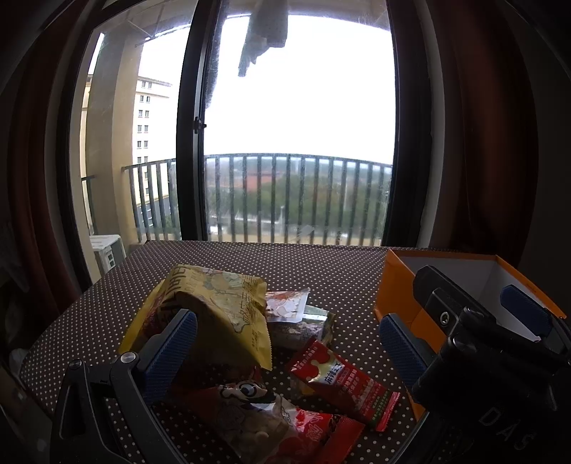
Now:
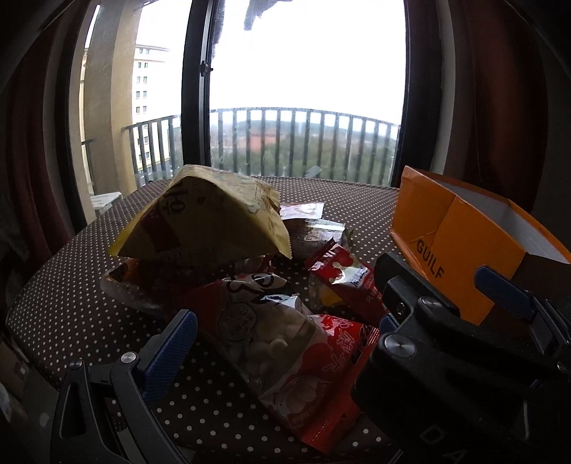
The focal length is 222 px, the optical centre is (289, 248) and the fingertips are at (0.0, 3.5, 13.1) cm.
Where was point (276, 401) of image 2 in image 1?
out of view
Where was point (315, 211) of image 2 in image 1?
[299, 305]
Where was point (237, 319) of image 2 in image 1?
[230, 416]
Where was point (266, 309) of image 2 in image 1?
[251, 412]
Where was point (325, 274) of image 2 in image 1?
[303, 373]
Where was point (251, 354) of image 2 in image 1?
[241, 438]
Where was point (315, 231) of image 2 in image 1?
[298, 323]
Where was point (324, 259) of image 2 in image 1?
[303, 358]
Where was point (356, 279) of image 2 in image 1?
[330, 376]
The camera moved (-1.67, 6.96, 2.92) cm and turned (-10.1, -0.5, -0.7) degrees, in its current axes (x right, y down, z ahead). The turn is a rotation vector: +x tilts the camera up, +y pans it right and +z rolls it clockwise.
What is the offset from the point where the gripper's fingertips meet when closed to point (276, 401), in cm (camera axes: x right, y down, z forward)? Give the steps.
In image 1: out of view, so can't triangulate
Depth ≈ 11.4 cm
Right of the camera ≈ -0.8 cm
Down from the camera ≈ 9.5 cm
From the fingertips = (right, down, depth) - fingertips = (-0.8, 9.5, 11.4) - (0.0, 3.5, 13.1) = (-0.8, 6.0, -1.7) cm
Between the fingers? no
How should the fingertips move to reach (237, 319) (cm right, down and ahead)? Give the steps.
In image 1: (230, 416)
Lens distortion: too large to triangulate
Depth ≈ 14.0 cm
Right of the camera ≈ -3.4 cm
Down from the camera ≈ 4.7 cm
From the fingertips = (right, down, depth) - fingertips = (-3.4, 4.7, 14.0) - (0.0, 3.5, 13.1) = (-3.4, 1.2, 0.9) cm
Between the fingers? maybe
